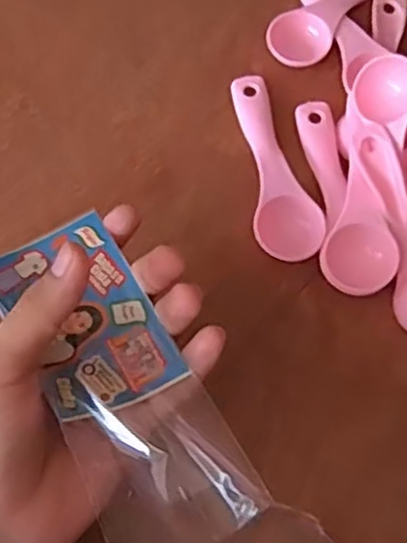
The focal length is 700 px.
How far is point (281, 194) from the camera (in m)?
0.381
